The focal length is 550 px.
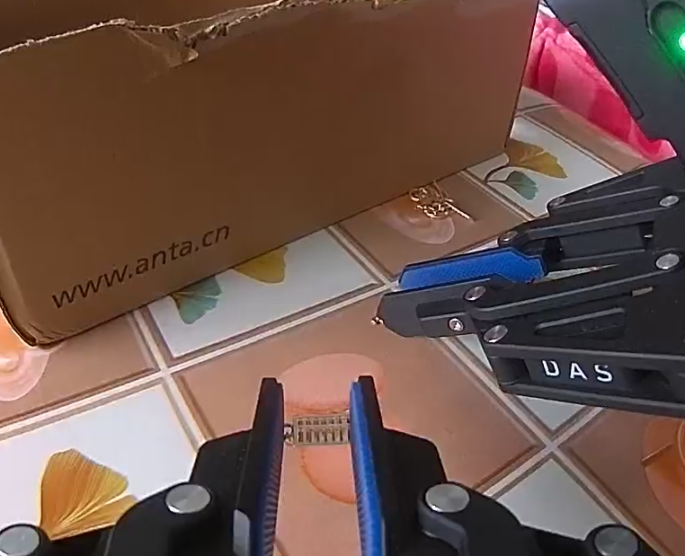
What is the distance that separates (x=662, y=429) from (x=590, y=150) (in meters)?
0.24

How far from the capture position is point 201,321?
0.22 meters

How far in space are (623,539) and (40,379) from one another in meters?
0.20

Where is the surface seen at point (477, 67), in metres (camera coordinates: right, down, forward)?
(0.073, -0.112, 0.273)

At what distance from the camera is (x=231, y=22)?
0.564 feet

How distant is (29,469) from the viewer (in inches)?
6.26

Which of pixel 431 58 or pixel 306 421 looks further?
pixel 431 58

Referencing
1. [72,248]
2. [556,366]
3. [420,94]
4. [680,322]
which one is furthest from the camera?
[420,94]

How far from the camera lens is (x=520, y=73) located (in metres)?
0.31

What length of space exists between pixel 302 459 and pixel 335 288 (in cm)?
8.4

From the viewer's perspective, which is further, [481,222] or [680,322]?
[481,222]

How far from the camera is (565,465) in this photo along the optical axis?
181 millimetres

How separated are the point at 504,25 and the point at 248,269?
0.19 meters

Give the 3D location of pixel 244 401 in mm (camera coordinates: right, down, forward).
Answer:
(-35, 44, 192)

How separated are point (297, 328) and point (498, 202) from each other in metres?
0.15

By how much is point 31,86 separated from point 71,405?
0.372 ft

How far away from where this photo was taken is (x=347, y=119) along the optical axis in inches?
9.09

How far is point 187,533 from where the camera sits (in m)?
0.07

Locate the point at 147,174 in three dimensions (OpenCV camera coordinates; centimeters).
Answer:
(-6.9, -3.7, 18.5)

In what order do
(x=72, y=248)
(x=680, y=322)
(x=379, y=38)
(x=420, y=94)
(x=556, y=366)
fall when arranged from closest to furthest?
(x=680, y=322) → (x=556, y=366) → (x=72, y=248) → (x=379, y=38) → (x=420, y=94)

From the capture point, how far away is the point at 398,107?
0.25 m

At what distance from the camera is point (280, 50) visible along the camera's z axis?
18.9 cm

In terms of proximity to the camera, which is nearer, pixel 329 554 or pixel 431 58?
pixel 329 554
